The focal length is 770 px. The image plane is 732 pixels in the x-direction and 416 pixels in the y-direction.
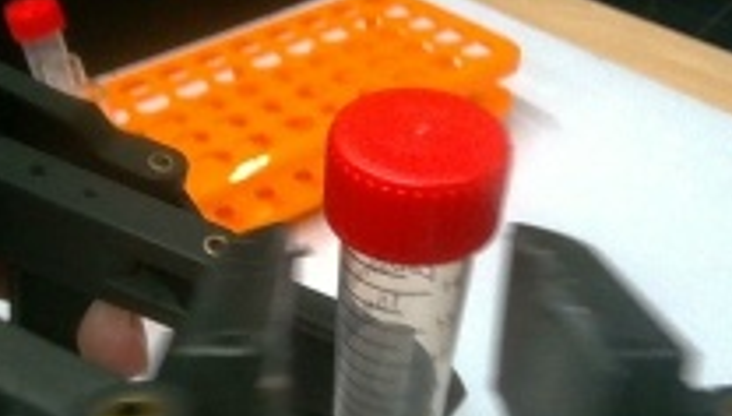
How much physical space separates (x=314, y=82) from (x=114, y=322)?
253 mm

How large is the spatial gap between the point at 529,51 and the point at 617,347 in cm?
44.7

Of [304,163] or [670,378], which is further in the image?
[304,163]

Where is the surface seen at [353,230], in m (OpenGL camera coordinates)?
(-0.002, -0.003, -0.092)

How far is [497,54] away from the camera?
402 mm

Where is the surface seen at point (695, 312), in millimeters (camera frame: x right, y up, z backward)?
(134, -43, -317)

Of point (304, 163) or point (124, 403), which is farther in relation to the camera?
point (304, 163)

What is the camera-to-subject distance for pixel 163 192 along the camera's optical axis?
0.14m

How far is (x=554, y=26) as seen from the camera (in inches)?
22.58

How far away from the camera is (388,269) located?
94 mm

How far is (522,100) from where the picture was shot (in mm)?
456

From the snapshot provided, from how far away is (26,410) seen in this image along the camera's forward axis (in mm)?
96

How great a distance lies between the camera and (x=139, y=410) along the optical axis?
67mm

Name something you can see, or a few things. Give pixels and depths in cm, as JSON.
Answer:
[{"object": "tube", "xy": [402, 301], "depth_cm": 9.7}]

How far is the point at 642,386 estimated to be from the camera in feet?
0.25

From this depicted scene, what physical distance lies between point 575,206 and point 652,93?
12.0 centimetres

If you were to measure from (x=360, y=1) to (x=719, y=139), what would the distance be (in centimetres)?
21.6

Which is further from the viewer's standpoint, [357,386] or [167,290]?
[167,290]
